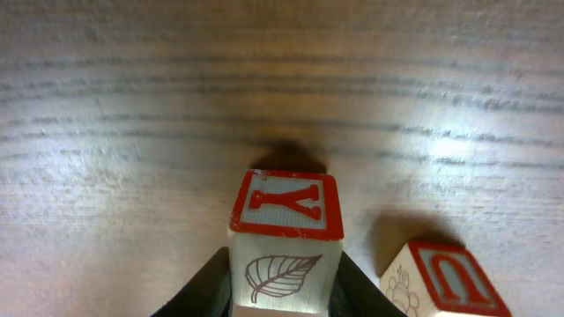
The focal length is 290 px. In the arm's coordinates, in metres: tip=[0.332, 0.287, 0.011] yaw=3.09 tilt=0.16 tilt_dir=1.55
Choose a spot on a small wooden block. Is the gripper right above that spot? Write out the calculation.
Small wooden block: at (284, 238)
Where the gripper would land: (278, 262)
Gap right in the image ≈ 0.002 m
Gap up in the image ≈ 0.025 m
Image right, in the arm's axes = (cos(yaw), sin(yaw)) = (cos(3.09), sin(3.09)) = (-0.999, 0.052)
Image up, in the arm's axes = (-sin(yaw), cos(yaw)) = (-0.052, -0.999)
Move = gap right × image right + gap up × image up = 0.002 × (-0.999, 0.052) + 0.025 × (-0.052, -0.999) = (-0.003, -0.025) m
Goal = tip + move = (0.332, 0.287) + (-0.003, -0.025) = (0.329, 0.262) m
Length of the move = √((-0.003)² + (-0.025)²) = 0.025 m
Lined up (within 0.02 m)? 0.025 ≥ 0.02, so no
